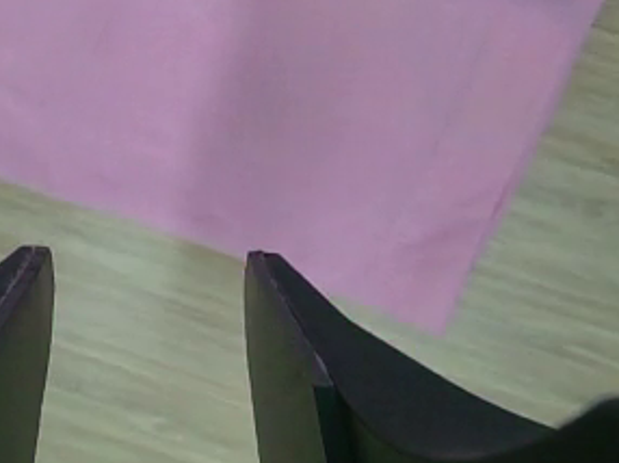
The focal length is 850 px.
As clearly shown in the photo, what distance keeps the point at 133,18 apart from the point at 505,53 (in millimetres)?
101

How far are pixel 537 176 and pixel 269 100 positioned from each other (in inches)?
2.97

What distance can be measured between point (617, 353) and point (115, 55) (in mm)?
163

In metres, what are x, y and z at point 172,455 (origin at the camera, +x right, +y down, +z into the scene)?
(-0.042, 0.068, 0.261)

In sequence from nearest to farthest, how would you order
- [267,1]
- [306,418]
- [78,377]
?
[306,418], [267,1], [78,377]

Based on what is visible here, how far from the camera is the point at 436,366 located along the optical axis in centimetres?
25.5

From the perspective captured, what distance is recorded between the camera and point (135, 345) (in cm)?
25.3

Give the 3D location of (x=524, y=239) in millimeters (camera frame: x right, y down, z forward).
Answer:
(58, 2, 247)

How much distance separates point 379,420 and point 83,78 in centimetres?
18.2

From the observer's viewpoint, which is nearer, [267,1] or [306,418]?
[306,418]

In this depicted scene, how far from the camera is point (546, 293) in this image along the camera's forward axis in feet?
0.82

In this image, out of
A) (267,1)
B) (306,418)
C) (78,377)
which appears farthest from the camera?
(78,377)

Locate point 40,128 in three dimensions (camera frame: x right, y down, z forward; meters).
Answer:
(-0.078, -0.030, 0.238)

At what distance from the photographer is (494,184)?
0.24 meters

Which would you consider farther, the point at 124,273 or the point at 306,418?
the point at 124,273

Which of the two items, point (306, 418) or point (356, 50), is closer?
point (306, 418)

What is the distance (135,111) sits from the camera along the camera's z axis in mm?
237

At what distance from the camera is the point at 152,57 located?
0.23m

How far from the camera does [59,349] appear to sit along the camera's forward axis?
0.25 metres

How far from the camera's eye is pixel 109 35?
23.2 centimetres

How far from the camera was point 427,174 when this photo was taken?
0.24 meters

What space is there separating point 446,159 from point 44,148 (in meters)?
0.11

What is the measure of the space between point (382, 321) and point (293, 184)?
47 millimetres
